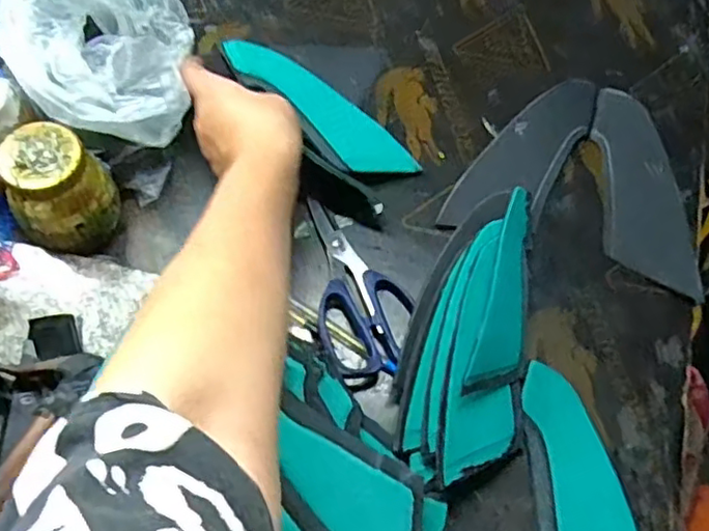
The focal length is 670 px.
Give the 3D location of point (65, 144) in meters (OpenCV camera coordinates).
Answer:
(-0.194, -0.081, 0.454)

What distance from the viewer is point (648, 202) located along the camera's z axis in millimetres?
559

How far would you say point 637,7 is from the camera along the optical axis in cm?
66.9

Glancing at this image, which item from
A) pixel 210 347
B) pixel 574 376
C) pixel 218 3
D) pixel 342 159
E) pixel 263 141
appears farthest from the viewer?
pixel 218 3

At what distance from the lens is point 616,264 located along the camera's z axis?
0.532 metres

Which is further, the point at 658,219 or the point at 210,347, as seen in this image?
the point at 658,219

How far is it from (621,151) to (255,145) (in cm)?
33.2

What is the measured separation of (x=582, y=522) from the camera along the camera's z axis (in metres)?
0.445

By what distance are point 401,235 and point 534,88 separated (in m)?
0.192

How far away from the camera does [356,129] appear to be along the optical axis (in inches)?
22.46

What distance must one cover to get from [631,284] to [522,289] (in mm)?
96

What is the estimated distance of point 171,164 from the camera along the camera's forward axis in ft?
1.827

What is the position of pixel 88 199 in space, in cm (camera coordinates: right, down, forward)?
(-18.7, -4.6, 47.5)

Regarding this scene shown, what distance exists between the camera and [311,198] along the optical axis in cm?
54.3

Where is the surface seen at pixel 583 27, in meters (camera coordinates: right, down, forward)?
(0.223, -0.232, 0.658)

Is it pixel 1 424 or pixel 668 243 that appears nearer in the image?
pixel 1 424

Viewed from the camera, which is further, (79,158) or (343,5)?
(343,5)

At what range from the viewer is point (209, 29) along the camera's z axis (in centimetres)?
62.9

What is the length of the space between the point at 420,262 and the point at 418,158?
0.332ft

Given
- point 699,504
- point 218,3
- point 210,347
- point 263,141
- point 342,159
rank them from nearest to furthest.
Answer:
point 210,347 → point 263,141 → point 342,159 → point 218,3 → point 699,504

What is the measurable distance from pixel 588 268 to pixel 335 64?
0.934 feet

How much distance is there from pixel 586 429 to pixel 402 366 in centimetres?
13.6

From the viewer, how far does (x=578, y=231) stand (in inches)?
21.88
